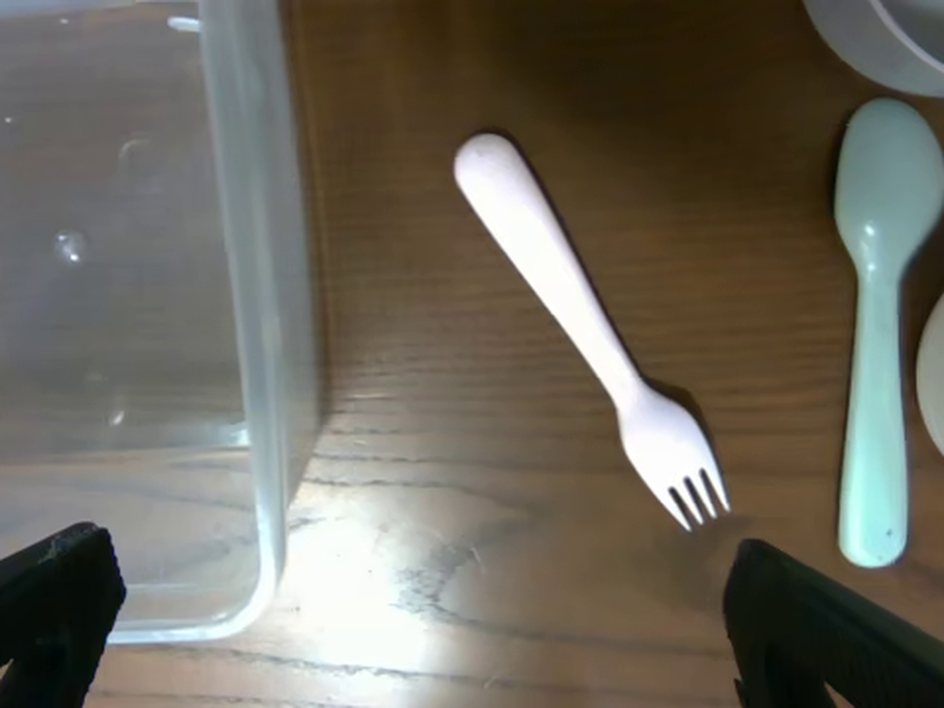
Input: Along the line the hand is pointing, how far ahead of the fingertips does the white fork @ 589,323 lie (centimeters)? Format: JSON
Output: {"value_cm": 13.3}
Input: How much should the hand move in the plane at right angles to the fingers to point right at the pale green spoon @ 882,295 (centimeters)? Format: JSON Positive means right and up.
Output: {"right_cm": 15.6, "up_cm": 0.0}
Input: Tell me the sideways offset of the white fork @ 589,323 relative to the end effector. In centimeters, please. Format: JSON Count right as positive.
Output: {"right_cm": 6.0}
